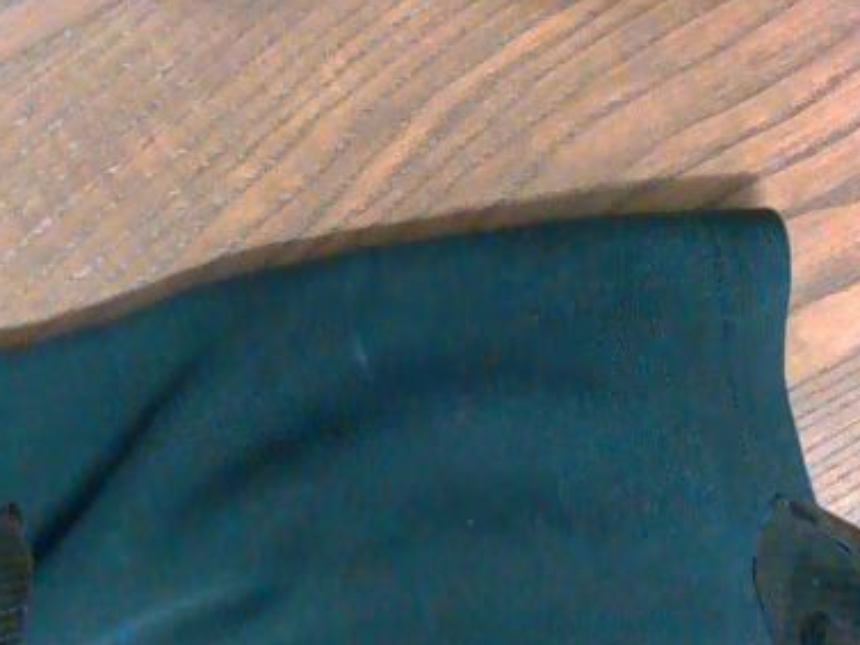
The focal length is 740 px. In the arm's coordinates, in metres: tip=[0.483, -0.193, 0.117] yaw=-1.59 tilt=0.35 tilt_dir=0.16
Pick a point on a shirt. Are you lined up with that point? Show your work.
Shirt: at (393, 406)
Where the gripper would land: (414, 371)
Gap right in the picture: about -0.006 m
Gap up in the picture: about -0.011 m
Picture right, in the arm's axes = (cos(yaw), sin(yaw)) = (cos(-1.59), sin(-1.59)) = (-0.019, -1.000)
Picture up, in the arm's axes = (-sin(yaw), cos(yaw)) = (1.000, -0.019)
Move = gap right * picture right + gap up * picture up = -0.006 * (-0.019, -1.000) + (-0.011) * (1.000, -0.019) = (-0.011, 0.006) m
New position = tip + move = (0.483, -0.193) + (-0.011, 0.006) = (0.472, -0.187) m
Length of the move = sqrt((-0.011)^2 + 0.006^2) = 0.013 m
Lined up (within 0.02 m)? 0.013 < 0.02, so yes
